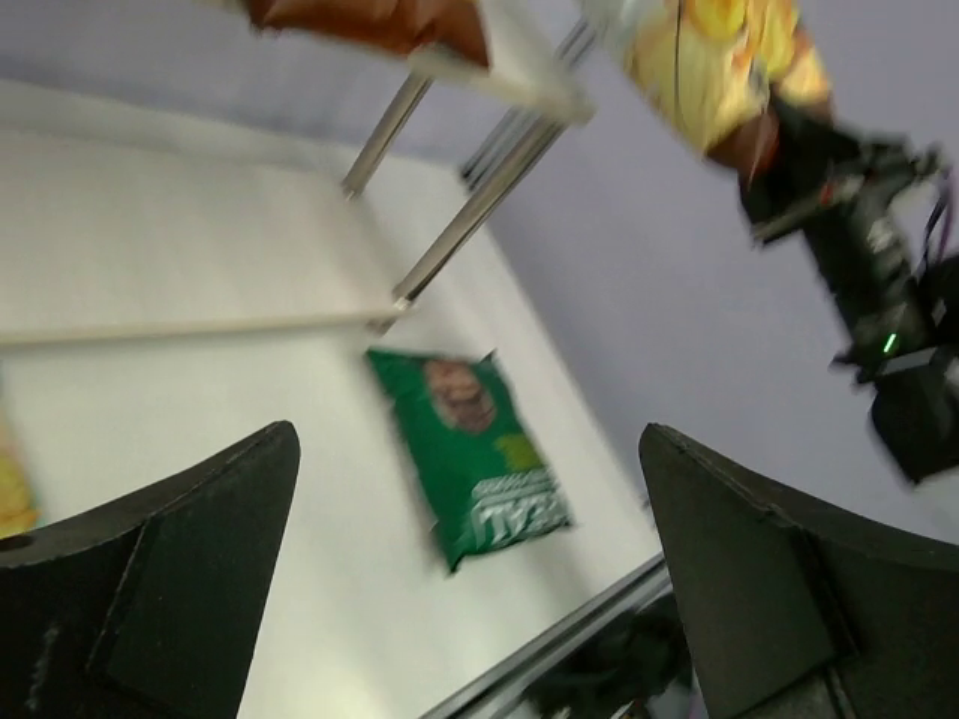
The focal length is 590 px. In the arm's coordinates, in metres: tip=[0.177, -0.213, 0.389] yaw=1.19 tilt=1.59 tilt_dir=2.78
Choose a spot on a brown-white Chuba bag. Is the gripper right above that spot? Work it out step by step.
Brown-white Chuba bag: at (705, 60)
Spot straight below the gripper: (138, 702)
Error right in the image ≈ 0.118 m
Error up in the image ≈ 0.287 m
Image right, in the arm's axes = (cos(yaw), sin(yaw)) = (cos(1.19), sin(1.19)) = (0.372, 0.928)
Image up, in the arm's axes = (-sin(yaw), cos(yaw)) = (-0.928, 0.372)
Move = error right × image right + error up × image up = 0.118 × (0.372, 0.928) + 0.287 × (-0.928, 0.372) = (-0.222, 0.216) m
Target = tip + move = (0.177, -0.213) + (-0.222, 0.216) = (-0.045, 0.003) m
Distance to move = √((-0.222)² + 0.216²) = 0.310 m
Lined up (within 0.02 m)? 0.310 ≥ 0.02, so no
